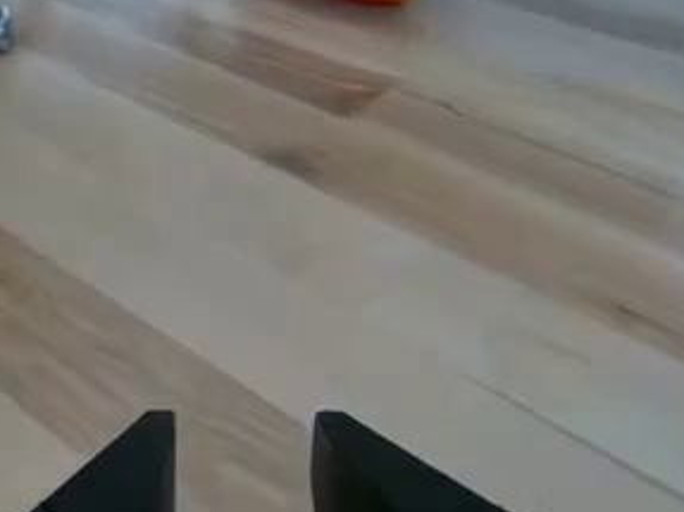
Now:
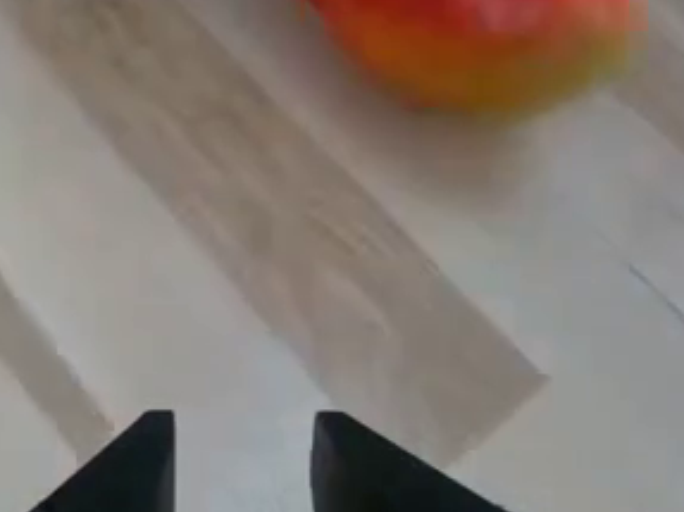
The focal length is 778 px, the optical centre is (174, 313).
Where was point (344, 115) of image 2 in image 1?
[214, 323]
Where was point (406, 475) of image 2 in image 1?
on the gripper
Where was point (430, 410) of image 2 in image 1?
out of view
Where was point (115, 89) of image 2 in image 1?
[9, 348]
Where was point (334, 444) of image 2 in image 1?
on the gripper
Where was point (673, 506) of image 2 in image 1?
out of view
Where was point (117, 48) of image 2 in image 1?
[7, 314]
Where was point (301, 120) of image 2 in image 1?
[177, 336]
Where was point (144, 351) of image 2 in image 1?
out of view
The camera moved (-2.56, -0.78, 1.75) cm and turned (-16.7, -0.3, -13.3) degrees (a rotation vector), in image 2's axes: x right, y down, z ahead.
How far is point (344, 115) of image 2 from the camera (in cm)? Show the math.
Match in image 1: (214, 323)
Lens distortion: small
With the camera's turn undone = (214, 323) rotated by (16.7, 0.3, 13.3) degrees = (243, 103)
Parallax in x = 243 − 344 = -101 px
Pixels from centre = 243 − 174 = 69 px
Depth = (focal length × move right − pixels from centre × move ahead) ÷ parallax = (778 × (-2.56) − 69 × 1.75) ÷ (-101) = (-1991.68 − 120.75) ÷ (-101) = -2112.43 ÷ (-101) = 20.9 cm
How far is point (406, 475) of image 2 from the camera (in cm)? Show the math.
Match in image 1: it moves with the camera, so can't triangulate
Depth ≈ 8.4 cm
